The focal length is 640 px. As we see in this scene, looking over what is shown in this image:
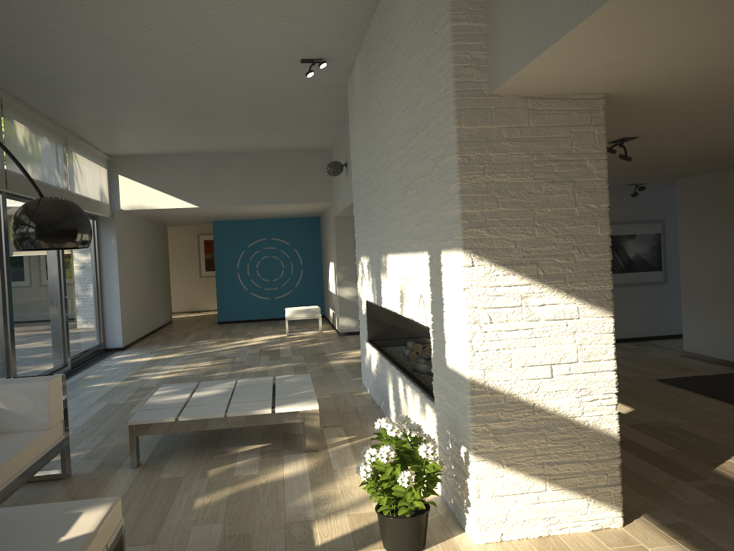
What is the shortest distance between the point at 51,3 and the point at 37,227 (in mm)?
2646

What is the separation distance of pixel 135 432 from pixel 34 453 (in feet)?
2.29

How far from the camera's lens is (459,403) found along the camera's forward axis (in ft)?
9.52

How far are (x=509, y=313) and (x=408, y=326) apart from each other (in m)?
3.26

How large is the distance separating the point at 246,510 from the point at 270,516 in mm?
166

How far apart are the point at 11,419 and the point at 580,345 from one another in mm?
3148

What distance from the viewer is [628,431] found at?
4327mm

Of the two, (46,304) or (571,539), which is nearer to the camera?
(571,539)

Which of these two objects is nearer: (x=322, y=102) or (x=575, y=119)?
(x=575, y=119)

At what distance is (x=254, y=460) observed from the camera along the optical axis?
162 inches

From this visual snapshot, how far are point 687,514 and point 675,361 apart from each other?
4163 millimetres

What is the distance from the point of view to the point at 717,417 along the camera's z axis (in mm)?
4567

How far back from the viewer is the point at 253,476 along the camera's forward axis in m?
3.82

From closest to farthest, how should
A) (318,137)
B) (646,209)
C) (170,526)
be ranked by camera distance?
(170,526), (646,209), (318,137)

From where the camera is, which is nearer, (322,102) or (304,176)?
(322,102)

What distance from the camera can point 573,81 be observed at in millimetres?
2606

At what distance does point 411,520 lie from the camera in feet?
8.82

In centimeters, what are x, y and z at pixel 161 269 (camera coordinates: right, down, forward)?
(-441, 4, 1363)

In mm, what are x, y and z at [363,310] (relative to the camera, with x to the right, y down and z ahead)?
(-38, 412, 6103)

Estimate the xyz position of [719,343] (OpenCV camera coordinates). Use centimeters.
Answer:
(360, 77, 649)

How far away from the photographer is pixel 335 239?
34.1 feet

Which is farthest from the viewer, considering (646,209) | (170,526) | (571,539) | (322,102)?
(646,209)

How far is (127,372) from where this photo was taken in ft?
25.7
